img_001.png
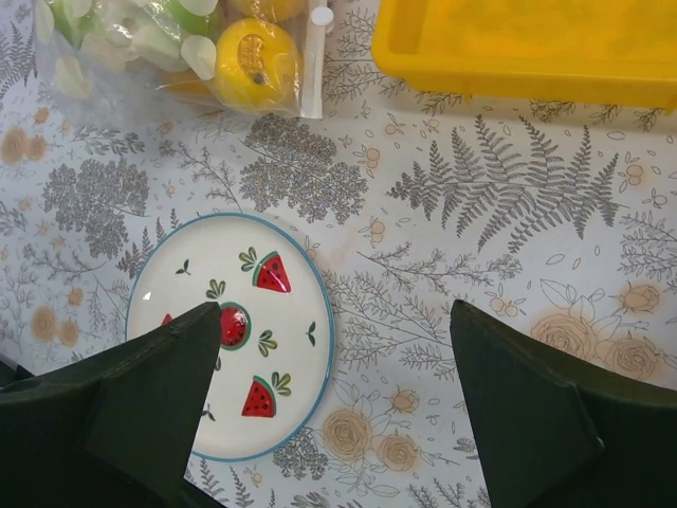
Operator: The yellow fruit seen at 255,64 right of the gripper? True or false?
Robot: false
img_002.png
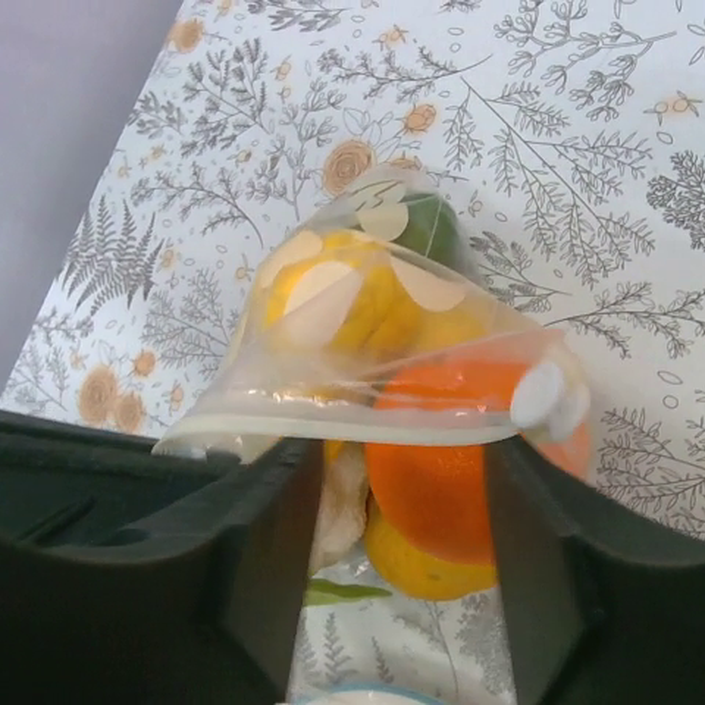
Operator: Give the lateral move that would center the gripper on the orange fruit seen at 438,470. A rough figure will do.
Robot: right 1 cm
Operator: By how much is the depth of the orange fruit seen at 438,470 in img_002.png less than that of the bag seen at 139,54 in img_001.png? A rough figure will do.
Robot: 13 cm
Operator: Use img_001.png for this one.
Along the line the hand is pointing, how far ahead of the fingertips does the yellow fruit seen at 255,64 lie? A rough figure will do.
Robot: 19 cm
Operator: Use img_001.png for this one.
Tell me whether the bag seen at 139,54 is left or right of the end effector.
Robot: left
